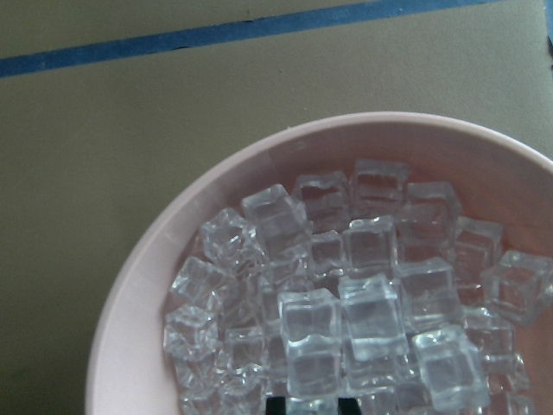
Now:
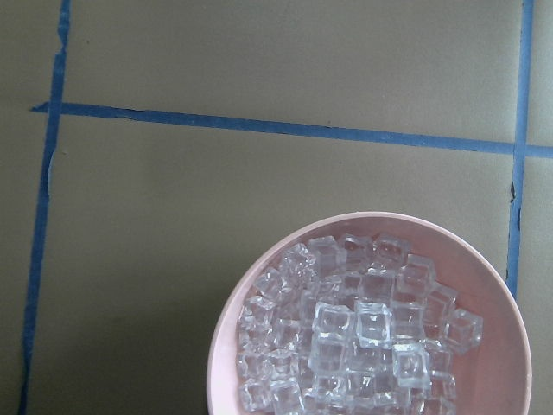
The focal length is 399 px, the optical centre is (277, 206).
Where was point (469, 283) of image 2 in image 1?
[520, 207]
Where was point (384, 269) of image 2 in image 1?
[376, 216]
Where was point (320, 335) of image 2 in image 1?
[290, 345]
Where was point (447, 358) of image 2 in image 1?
[506, 336]
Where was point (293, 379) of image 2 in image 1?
out of view
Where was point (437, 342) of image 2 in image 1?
[484, 311]
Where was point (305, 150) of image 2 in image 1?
[222, 66]
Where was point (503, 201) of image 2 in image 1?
[540, 71]
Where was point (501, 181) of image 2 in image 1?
[531, 40]
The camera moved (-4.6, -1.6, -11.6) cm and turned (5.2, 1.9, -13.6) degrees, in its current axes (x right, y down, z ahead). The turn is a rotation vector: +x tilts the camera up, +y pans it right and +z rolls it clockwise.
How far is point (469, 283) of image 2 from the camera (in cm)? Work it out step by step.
Match in image 1: (520, 207)
Lens distortion: small
With the camera's turn undone = (520, 207) rotated by (-5.2, -1.9, 13.6) degrees = (494, 298)
Parallax in x = 494 - 469 = 25 px
Pixels from centre = 494 - 277 = 217 px
Depth = (focal length * move right - pixels from centre * move ahead) / parallax = (399 * (-4.6) - 217 * (-11.6)) / 25 = (-1835.4 - (-2517.2)) / 25 = 681.8 / 25 = 27.3 cm
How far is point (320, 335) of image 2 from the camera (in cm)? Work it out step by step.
Match in image 1: (290, 345)
Lens distortion: small
With the camera's turn undone = (290, 345) rotated by (-5.2, -1.9, 13.6) degrees = (238, 384)
Parallax in x = 238 - 320 = -82 px
Pixels from centre = 238 - 277 = -39 px
Depth = (focal length * move right - pixels from centre * move ahead) / parallax = (399 * (-4.6) - (-39) * (-11.6)) / (-82) = (-1835.4 - 452.4) / (-82) = -2287.8 / (-82) = 27.9 cm
